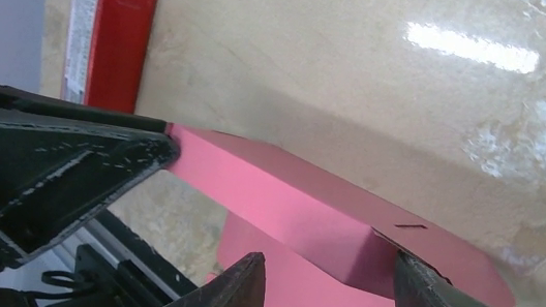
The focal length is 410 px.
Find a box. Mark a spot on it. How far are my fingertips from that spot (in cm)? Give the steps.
Where the fingertips would meet: at (327, 261), depth: about 14.9 cm
Box: at (112, 9), depth: about 30.7 cm
Forward = object depth - fingertip depth = 30.7 - 14.9 = 15.8 cm
Right of the fingertips: about -16.6 cm
Down from the fingertips: about -17.2 cm
Distance = sqrt(forward^2 + right^2 + down^2) = sqrt(15.8^2 + (-16.6)^2 + (-17.2)^2) = 28.7 cm
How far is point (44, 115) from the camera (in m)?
0.18
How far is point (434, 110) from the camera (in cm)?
20.4
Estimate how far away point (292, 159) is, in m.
0.24
